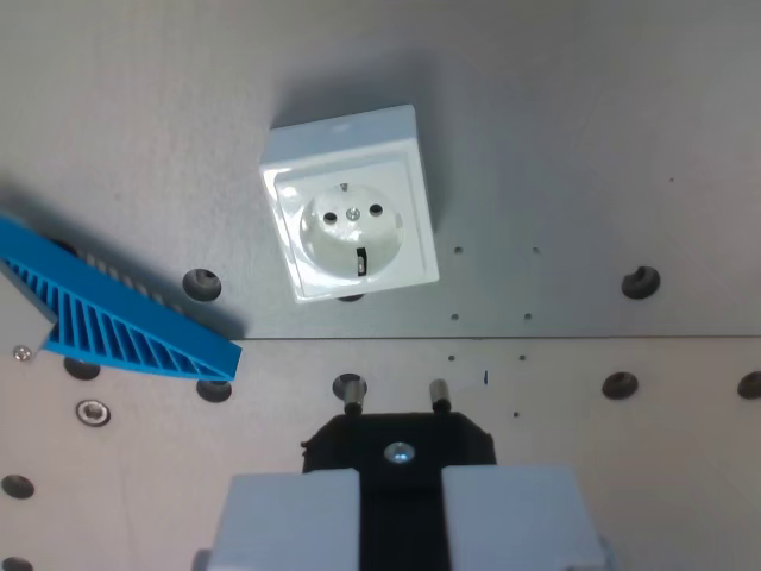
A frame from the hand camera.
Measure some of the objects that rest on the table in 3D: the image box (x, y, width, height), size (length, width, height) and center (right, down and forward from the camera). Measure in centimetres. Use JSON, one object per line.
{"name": "white power socket", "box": [259, 106, 180, 196], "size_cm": [6.0, 5.9, 5.3], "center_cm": [-1.1, -3.6, 30.2]}

